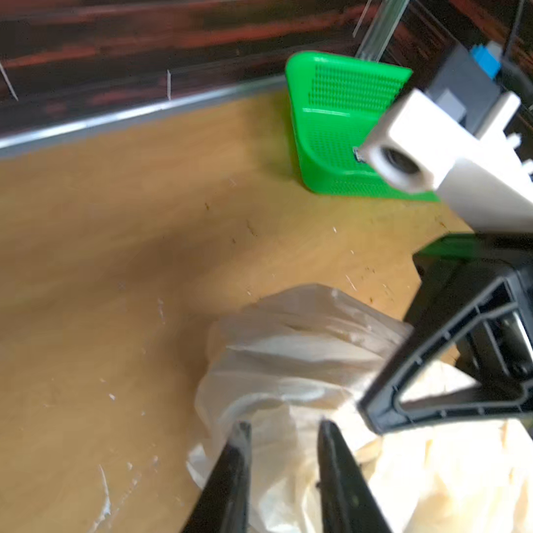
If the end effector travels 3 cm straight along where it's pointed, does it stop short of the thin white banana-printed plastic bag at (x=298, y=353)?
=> Yes
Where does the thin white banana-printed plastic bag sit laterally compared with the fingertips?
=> That's 1.0 cm right.
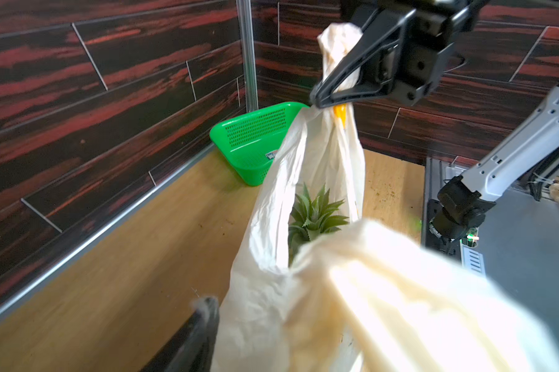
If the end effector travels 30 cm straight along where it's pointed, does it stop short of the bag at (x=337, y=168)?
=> No
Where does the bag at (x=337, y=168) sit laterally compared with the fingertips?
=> That's 5.3 cm right.
